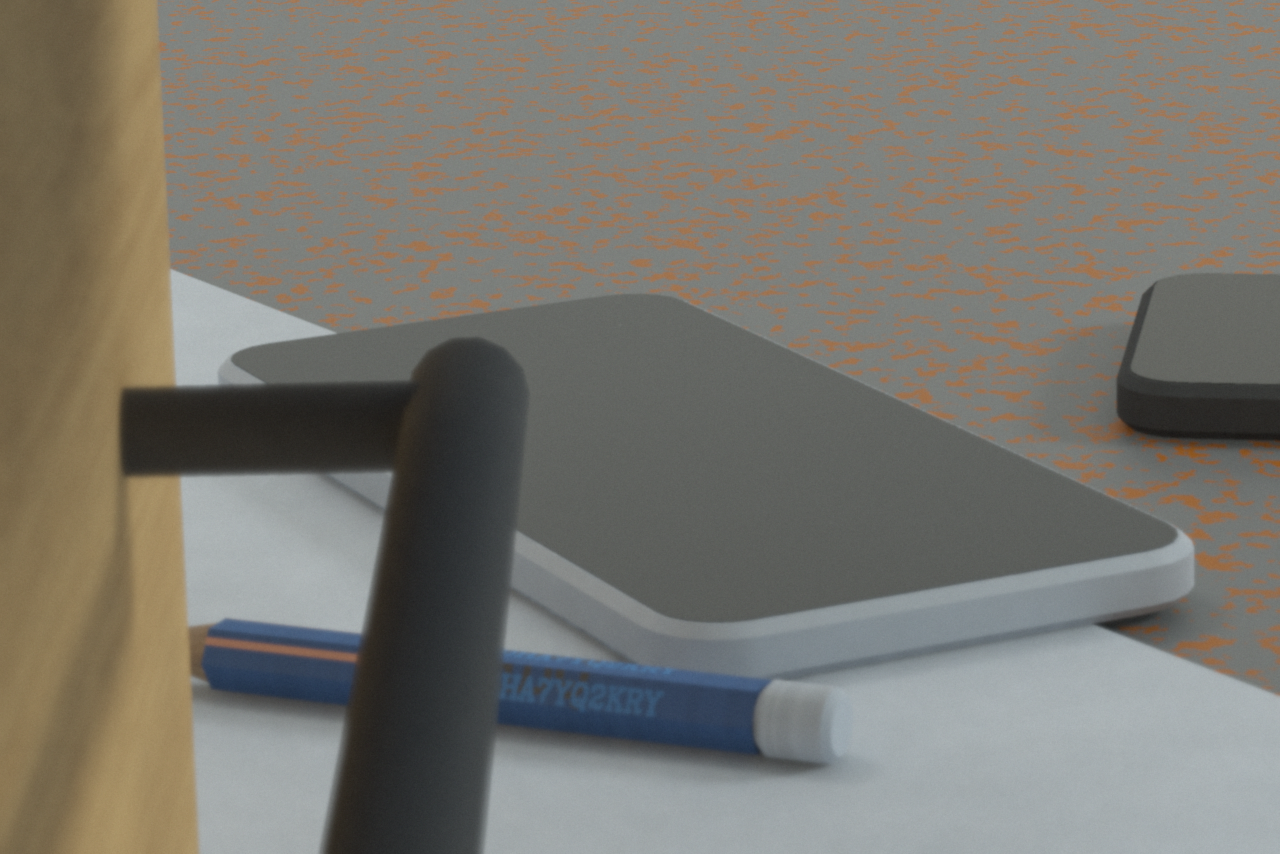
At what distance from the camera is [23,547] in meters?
0.370

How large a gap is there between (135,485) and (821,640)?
0.172 meters

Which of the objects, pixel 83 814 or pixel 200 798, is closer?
pixel 83 814

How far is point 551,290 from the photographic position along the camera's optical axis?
31.61 inches

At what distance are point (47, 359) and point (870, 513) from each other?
26.7 cm

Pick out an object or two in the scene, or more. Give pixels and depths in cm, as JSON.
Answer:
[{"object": "pencil", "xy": [552, 692], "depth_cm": 58.2}]

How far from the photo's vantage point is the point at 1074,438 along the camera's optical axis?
710mm

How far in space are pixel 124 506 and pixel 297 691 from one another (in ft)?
0.532

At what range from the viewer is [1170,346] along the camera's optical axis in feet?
2.383

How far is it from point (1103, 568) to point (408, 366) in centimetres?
13.8

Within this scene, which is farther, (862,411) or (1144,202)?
(1144,202)

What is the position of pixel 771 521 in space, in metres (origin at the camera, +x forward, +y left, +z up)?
(0.639, -0.017, -0.012)

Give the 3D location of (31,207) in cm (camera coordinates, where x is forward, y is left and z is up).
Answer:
(37.9, 4.6, 1.7)

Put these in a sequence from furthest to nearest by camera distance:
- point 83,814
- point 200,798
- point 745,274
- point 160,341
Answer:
point 745,274
point 200,798
point 160,341
point 83,814

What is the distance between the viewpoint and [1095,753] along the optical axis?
57.4 cm

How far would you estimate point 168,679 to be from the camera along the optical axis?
0.470 metres

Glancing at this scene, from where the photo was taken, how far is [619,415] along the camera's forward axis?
691 mm

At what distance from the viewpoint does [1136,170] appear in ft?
2.882
